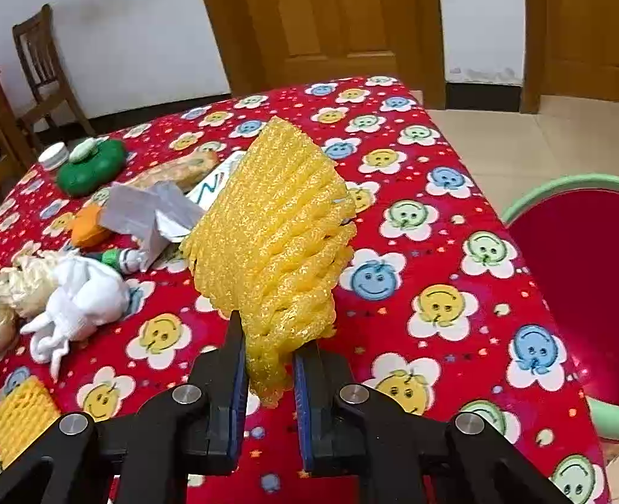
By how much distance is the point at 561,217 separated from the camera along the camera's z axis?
304mm

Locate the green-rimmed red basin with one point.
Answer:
(613, 295)

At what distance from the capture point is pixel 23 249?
0.300 m

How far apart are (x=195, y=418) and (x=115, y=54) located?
204.8cm

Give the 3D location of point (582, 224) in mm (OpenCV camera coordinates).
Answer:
(276, -21, 300)

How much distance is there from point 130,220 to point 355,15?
5.258 feet

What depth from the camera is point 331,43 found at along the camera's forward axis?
60.78 inches

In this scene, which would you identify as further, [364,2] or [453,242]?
[364,2]

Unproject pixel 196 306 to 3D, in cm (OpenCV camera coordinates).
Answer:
(-6.8, 3.4, 21.8)

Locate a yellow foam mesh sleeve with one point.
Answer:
(276, 248)

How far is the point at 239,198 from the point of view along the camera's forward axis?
0.455 feet

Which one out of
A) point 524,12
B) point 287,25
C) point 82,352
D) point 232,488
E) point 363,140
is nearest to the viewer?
point 232,488

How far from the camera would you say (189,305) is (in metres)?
0.219

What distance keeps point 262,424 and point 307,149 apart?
0.407ft

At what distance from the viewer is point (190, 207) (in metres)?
0.223

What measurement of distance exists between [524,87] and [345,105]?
136.5 cm

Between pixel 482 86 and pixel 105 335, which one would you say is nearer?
pixel 105 335

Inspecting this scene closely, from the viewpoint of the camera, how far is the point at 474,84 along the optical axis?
4.396ft

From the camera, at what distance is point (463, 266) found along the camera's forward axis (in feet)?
0.674
